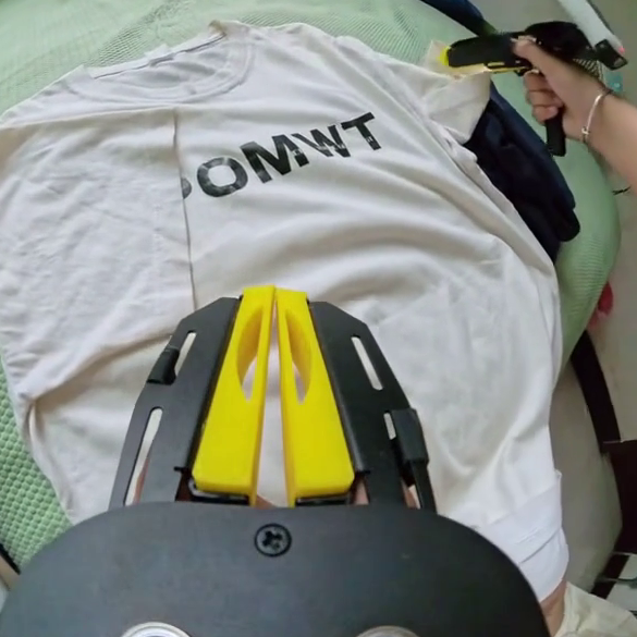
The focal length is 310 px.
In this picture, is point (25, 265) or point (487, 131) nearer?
point (25, 265)

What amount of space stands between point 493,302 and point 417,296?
0.335ft

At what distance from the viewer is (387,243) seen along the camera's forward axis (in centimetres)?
28.6

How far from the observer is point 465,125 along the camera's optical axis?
334 mm

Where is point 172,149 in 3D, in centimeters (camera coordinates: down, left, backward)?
(-16.4, 13.7, -24.7)

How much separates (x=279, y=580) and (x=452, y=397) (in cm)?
26.7

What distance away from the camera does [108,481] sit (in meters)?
0.174

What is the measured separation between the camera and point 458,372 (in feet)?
0.917

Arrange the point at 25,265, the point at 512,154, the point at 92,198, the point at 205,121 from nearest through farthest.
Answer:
the point at 25,265 → the point at 92,198 → the point at 205,121 → the point at 512,154

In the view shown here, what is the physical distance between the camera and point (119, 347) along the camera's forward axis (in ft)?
0.641

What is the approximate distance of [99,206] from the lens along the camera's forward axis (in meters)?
0.214

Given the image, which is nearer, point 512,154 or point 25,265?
point 25,265

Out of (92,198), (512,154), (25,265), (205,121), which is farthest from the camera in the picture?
(512,154)

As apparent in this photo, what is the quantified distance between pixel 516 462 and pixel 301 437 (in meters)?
0.327

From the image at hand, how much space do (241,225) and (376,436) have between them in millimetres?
223

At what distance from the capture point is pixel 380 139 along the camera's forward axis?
0.314 metres

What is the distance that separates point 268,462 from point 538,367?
12.30 inches

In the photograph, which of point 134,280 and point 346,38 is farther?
point 346,38

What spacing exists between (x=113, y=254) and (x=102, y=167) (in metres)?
0.098

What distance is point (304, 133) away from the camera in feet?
0.959

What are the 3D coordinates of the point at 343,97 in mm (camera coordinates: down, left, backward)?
(-271, -39, -321)

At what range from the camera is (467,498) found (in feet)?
0.855

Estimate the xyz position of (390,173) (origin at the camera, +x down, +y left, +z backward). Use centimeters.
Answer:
(-15.3, -8.0, -30.5)
